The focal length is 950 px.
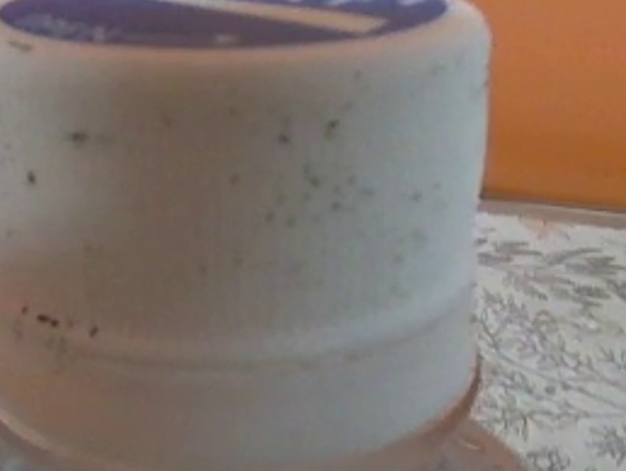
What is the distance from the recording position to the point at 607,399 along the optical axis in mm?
306

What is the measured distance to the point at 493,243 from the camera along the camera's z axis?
1.215 ft

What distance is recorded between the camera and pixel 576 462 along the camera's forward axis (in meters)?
0.280

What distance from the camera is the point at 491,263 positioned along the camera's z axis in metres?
0.360
